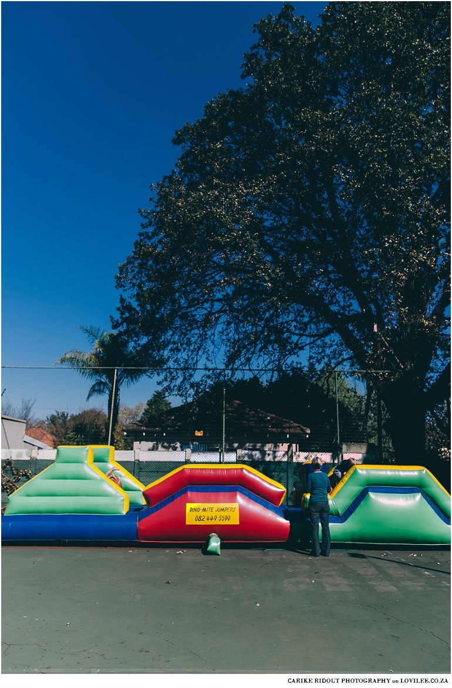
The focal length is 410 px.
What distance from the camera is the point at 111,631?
4242 millimetres

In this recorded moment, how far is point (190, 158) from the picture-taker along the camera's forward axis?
1549 cm

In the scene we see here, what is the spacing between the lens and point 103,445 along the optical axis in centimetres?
1015

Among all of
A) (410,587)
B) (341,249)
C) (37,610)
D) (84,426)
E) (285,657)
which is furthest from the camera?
(341,249)

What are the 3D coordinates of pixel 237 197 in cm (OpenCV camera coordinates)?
(36, -463, 1305)

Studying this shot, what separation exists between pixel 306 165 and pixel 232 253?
362cm

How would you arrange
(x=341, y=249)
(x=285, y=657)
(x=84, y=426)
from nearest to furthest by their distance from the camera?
(x=285, y=657)
(x=84, y=426)
(x=341, y=249)

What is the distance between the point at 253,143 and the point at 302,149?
237 centimetres

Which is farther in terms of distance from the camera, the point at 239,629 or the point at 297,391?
the point at 297,391

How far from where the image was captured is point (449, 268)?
12.1 meters

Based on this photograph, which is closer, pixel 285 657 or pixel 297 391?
pixel 285 657

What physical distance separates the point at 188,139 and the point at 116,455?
11.7 m

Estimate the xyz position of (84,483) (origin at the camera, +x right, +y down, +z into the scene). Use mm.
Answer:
(-2856, 2802, 8336)

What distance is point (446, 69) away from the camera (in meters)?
12.7

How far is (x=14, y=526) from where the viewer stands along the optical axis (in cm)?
795

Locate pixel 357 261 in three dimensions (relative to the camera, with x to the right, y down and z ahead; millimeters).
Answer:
(4180, -2625, 13125)

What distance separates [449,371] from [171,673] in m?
12.0

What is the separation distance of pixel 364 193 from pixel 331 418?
686cm

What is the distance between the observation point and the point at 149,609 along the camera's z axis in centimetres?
484

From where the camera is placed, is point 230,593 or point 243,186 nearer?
point 230,593

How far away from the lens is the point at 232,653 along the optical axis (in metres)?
3.75

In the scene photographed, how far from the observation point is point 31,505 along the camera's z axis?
8.26 metres

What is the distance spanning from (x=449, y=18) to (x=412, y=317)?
943 cm
